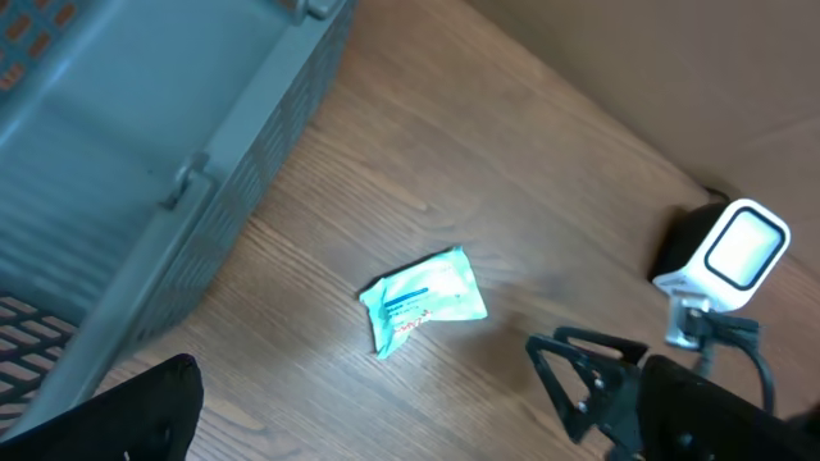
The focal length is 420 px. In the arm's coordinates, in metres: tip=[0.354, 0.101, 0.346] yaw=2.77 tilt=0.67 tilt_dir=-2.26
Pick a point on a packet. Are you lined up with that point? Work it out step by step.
Packet: pixel (423, 301)
Where the gripper would land if lowered vertically: (328, 320)
Error right in the image ≈ 0.095 m
Error up in the image ≈ 0.021 m
Image right, in the arm's axes = (cos(yaw), sin(yaw)) = (cos(2.77), sin(2.77)) = (-0.932, 0.363)
Image up, in the arm's axes = (-sin(yaw), cos(yaw)) = (-0.363, -0.932)
Move = error right · image right + error up · image up = 0.095 · (-0.932, 0.363) + 0.021 · (-0.363, -0.932) = (-0.096, 0.015) m
New position = tip + move = (0.354, 0.101) + (-0.096, 0.015) = (0.258, 0.116) m
Length of the move = √((-0.096)² + 0.015²) = 0.097 m
Lined up (within 0.02 m)? 0.097 ≥ 0.02, so no
